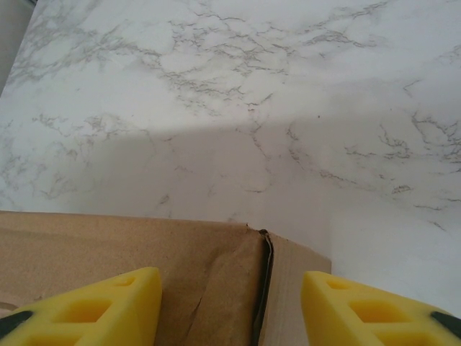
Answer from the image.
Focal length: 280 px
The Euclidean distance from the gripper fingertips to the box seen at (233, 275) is 1.1 centimetres.
